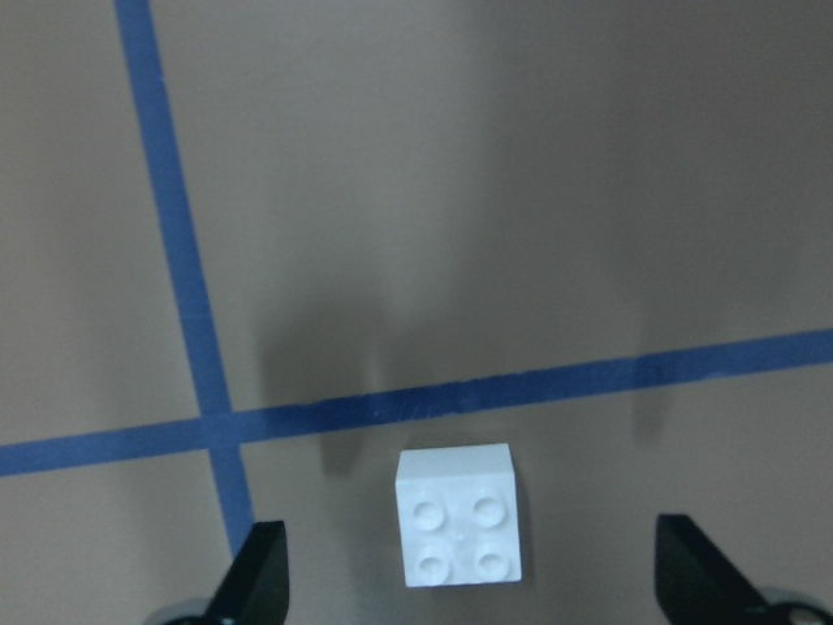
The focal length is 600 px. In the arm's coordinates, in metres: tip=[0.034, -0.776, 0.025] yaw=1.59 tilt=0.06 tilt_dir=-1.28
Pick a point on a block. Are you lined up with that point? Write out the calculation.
Block: at (456, 491)
Going straight down, the gripper lands at: (466, 530)
Error right in the picture: about -0.003 m
Error up in the picture: about 0.011 m
Picture right, in the arm's axes = (cos(yaw), sin(yaw)) = (cos(1.59), sin(1.59)) = (-0.019, 1.000)
Picture up, in the arm's axes = (-sin(yaw), cos(yaw)) = (-1.000, -0.019)
Move = error right * picture right + error up * picture up = -0.003 * (-0.019, 1.000) + 0.011 * (-1.000, -0.019) = (-0.011, -0.003) m
Target = tip + move = (0.034, -0.776) + (-0.011, -0.003) = (0.023, -0.779) m
Distance to move = sqrt((-0.011)^2 + (-0.003)^2) = 0.011 m
Lined up (within 0.02 m)? 0.011 < 0.02, so yes
